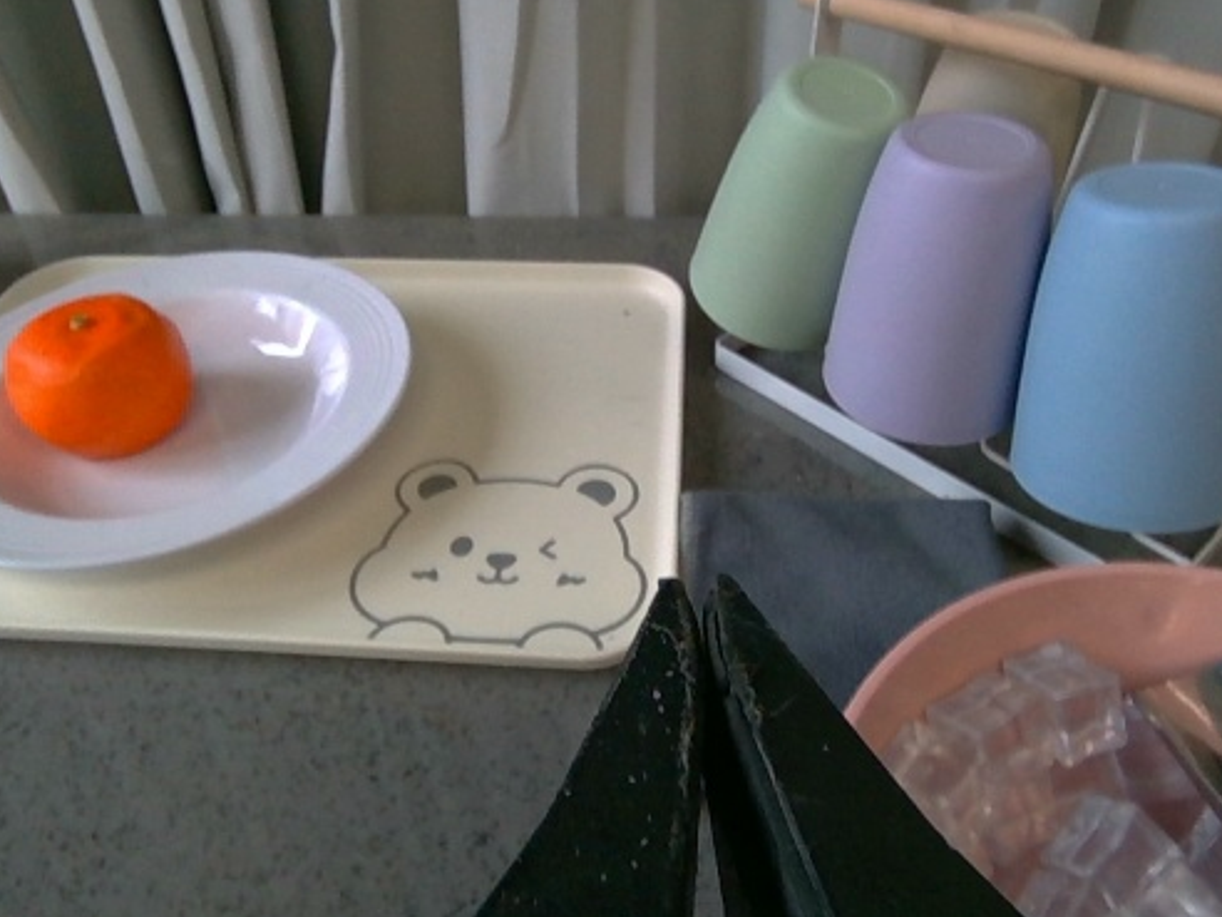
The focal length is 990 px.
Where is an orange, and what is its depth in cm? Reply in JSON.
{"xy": [98, 366], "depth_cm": 41.3}
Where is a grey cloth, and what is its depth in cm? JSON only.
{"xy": [843, 572], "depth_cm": 36.8}
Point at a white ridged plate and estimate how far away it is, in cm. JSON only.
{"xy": [296, 341], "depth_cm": 49.8}
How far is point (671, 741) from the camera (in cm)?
7.5
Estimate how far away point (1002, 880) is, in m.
0.243
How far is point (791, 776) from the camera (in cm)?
7.1
